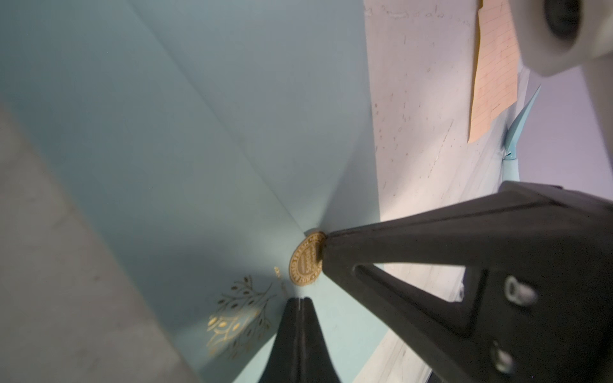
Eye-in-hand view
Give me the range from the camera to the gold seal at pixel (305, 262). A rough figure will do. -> Around 10 cm.
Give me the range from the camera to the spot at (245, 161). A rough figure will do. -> Around 7 cm.
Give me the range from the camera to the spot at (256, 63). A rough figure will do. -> Around 7 cm.
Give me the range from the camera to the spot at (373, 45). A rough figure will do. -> Around 10 cm.
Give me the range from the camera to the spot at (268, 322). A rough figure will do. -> Around 9 cm.
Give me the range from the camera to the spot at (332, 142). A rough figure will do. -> Around 9 cm.
